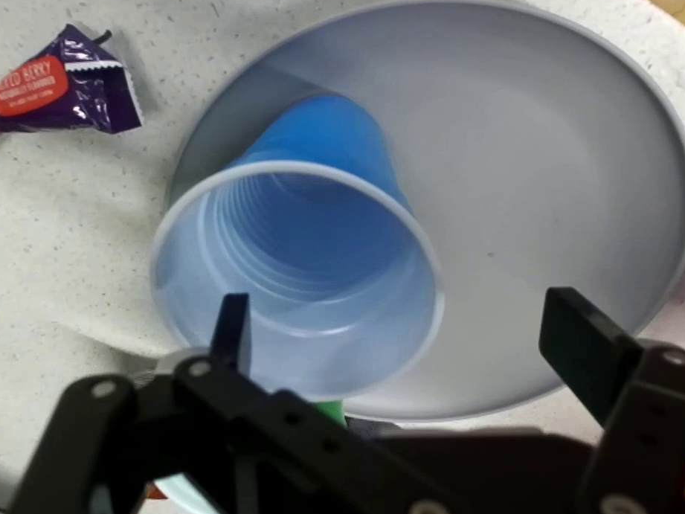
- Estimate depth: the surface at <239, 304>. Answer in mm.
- 146 mm
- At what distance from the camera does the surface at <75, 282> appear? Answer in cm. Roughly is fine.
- 33 cm
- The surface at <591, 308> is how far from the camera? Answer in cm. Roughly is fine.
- 15 cm
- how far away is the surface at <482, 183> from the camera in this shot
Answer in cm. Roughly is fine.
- 27 cm
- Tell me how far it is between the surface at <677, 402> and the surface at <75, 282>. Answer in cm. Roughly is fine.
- 33 cm
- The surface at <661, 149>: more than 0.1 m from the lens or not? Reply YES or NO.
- YES
